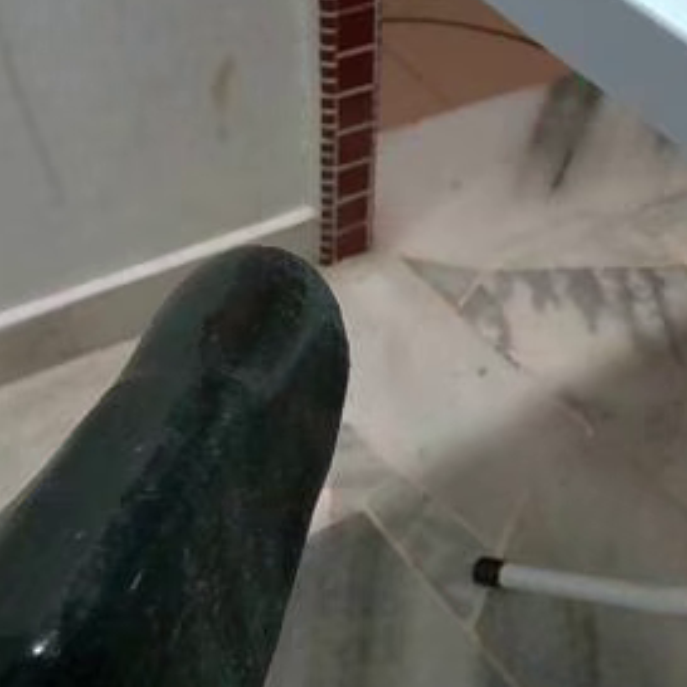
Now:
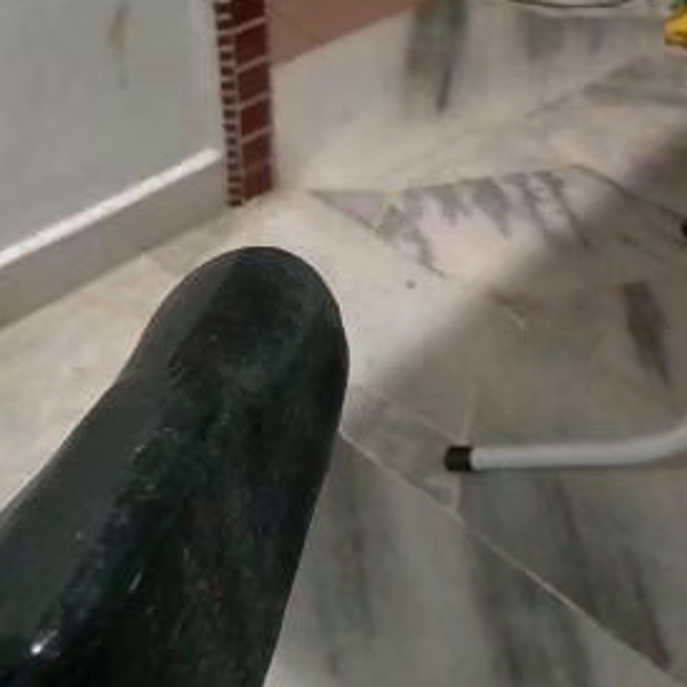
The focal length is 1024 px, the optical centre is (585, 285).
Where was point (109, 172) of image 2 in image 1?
[199, 219]
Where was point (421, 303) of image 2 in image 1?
[488, 393]
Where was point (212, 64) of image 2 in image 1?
[315, 124]
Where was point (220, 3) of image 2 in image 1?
[327, 67]
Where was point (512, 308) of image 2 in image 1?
[582, 413]
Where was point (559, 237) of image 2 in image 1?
[650, 342]
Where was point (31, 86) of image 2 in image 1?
[128, 130]
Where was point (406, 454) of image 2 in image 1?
[436, 555]
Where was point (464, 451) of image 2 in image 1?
[495, 565]
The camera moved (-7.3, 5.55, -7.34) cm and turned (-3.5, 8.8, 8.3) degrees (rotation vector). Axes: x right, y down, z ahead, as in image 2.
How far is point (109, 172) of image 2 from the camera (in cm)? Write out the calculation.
In image 1: (199, 219)
Lens distortion: small
With the camera's turn undone = (199, 219) rotated by (3.5, -8.8, -8.3) degrees = (-6, 222)
Disparity in x = -6 - 109 = -115 px
Pixels from centre = -6 - 585 = -591 px
Depth = (focal length * move right - pixels from centre * move ahead) / disparity = (1024 * (-7.3) - (-591) * (-7.34)) / (-115) = (-7475.2 - 4337.94) / (-115) = -11813.14 / (-115) = 102.7 cm
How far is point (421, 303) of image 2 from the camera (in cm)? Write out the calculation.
In image 1: (488, 393)
Lens distortion: small
With the camera's turn undone = (488, 393) rotated by (3.5, -8.8, -8.3) degrees = (340, 357)
Disparity in x = 340 - 421 = -81 px
Pixels from centre = 340 - 585 = -245 px
Depth = (focal length * move right - pixels from centre * move ahead) / disparity = (1024 * (-7.3) - (-245) * (-7.34)) / (-81) = (-7475.2 - 1798.3) / (-81) = -9273.5 / (-81) = 114.5 cm
